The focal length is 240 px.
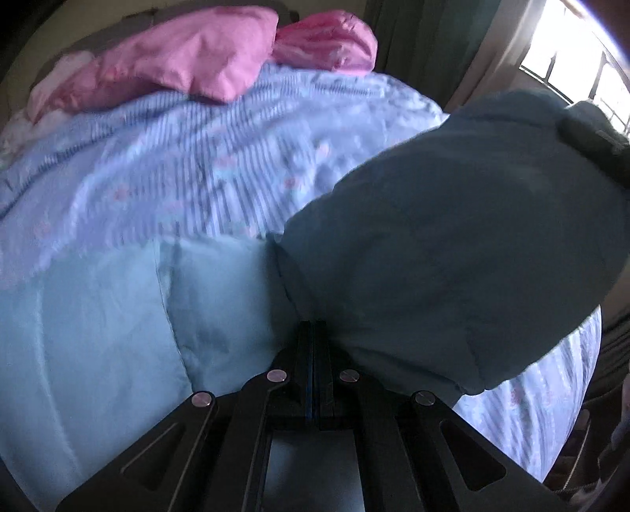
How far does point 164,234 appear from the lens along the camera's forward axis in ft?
0.47

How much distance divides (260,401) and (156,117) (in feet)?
1.08

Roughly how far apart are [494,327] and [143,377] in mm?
151

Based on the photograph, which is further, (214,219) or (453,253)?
(214,219)

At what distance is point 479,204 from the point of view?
0.06m

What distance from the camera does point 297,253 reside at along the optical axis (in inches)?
4.98

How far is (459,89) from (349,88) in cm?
106.1

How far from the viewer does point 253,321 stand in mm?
120

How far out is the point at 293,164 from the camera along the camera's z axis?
20.8 cm

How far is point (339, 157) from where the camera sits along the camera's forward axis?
0.746 feet

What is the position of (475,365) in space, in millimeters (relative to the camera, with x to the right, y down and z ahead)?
(59, 36, 69)

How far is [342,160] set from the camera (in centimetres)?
22.5

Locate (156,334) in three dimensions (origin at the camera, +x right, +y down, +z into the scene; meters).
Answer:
(-0.082, 0.035, 0.105)

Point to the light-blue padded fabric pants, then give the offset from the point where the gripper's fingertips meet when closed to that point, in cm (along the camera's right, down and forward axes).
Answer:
(118, 315), offset (-10.8, -0.8, -2.9)

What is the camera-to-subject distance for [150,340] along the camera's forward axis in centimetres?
10.2

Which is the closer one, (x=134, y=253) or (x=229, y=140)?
(x=134, y=253)

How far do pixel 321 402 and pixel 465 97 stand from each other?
148.9cm
